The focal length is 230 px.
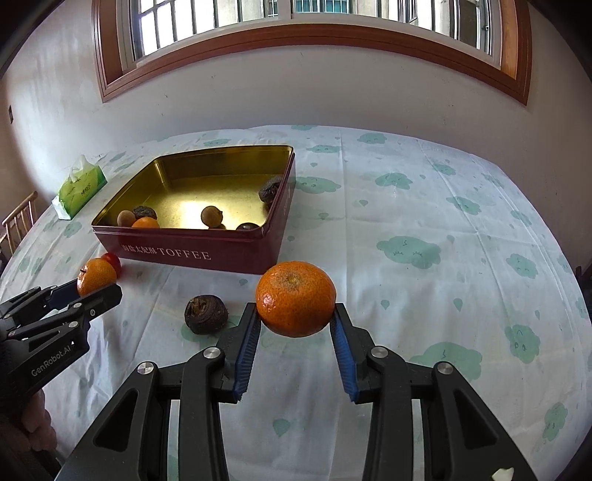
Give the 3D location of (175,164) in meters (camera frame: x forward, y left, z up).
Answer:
(0.318, 0.195, 0.142)

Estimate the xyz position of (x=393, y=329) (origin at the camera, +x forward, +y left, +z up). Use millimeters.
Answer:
(160, -78, -62)

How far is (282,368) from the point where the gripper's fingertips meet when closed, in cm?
5.0

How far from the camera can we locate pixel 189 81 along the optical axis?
51.4 cm

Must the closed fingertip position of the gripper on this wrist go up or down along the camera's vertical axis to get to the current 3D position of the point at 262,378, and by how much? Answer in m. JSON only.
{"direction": "down", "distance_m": 0.053}

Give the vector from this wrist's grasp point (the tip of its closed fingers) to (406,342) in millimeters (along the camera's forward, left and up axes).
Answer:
(23, -85, -35)

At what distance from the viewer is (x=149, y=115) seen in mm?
604

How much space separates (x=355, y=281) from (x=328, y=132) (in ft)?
1.265

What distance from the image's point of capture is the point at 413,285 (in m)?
0.187

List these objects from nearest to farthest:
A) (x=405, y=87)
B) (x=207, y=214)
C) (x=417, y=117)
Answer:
(x=207, y=214), (x=405, y=87), (x=417, y=117)

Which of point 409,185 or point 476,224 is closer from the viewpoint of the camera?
point 476,224

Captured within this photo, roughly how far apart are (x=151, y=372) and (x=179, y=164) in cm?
34.5

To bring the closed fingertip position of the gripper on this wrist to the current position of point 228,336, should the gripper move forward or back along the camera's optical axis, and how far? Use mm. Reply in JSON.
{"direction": "back", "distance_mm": 41}

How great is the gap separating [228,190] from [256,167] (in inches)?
2.17

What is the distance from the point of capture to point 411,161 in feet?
1.186

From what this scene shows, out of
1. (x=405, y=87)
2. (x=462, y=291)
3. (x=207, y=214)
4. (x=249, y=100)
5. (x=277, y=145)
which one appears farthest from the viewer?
(x=249, y=100)

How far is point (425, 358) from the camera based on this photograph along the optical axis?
14.1cm

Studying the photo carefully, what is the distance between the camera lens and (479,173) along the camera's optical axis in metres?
0.354

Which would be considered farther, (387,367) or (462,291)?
(462,291)

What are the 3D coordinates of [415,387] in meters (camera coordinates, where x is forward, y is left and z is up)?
(0.061, -0.042, -0.048)

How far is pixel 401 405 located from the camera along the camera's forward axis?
0.162 feet

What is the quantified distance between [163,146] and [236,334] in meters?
0.602

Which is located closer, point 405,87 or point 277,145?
point 277,145

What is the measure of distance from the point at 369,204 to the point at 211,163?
0.782 feet

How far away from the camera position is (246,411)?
4.88 inches

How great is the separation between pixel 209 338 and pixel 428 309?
18.4cm

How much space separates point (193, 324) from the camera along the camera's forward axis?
0.504 ft
